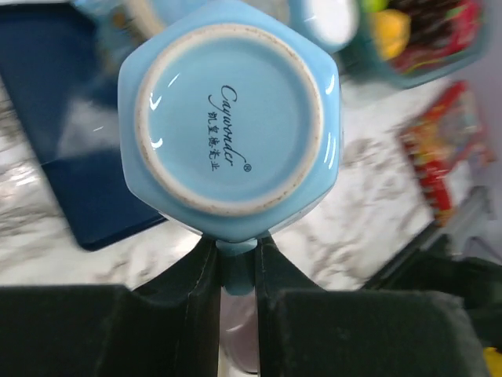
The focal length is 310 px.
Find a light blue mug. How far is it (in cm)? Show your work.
Location: (229, 97)
Endpoints: (128, 57), (330, 189)
Size in the image = √((330 − 128)² + (189 − 57)²) = 241 px
True size ≈ 7.0 cm
Distance from the camera = focal length × true size ÷ size in the image = 310 × 7.0 ÷ 241 = 9.0 cm
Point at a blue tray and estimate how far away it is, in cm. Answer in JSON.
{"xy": [63, 98], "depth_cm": 27.9}
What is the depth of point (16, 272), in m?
0.260
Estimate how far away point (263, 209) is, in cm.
8.5
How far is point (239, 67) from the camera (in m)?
0.084
